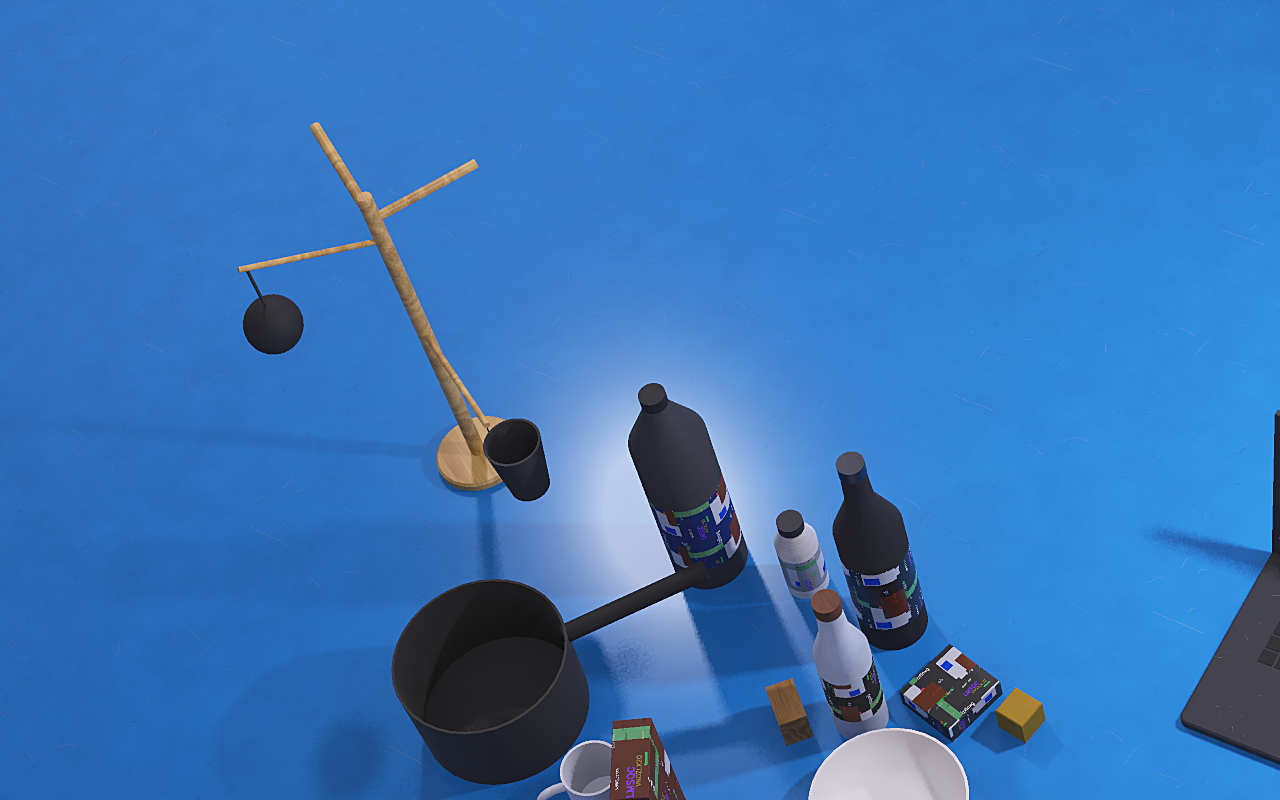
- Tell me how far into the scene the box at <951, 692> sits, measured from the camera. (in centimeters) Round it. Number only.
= 293
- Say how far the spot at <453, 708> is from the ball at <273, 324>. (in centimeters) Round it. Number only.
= 49
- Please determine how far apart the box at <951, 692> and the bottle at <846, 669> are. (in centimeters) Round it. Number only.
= 15
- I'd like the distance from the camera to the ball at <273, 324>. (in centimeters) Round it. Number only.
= 298
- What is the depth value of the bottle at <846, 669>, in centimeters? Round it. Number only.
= 284
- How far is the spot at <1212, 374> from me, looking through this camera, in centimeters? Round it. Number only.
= 315
